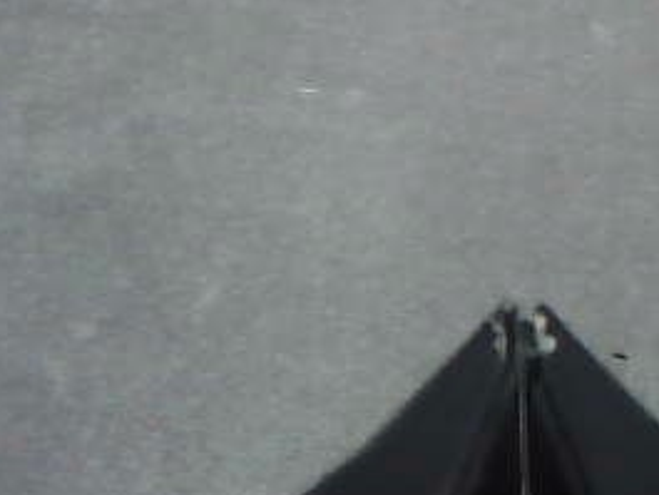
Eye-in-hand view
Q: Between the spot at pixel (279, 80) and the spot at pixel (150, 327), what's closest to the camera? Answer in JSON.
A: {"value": "spot at pixel (150, 327)"}
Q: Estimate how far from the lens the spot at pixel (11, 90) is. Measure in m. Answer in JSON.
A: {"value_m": 0.405}
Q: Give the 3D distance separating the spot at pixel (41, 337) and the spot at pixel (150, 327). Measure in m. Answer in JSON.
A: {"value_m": 0.026}
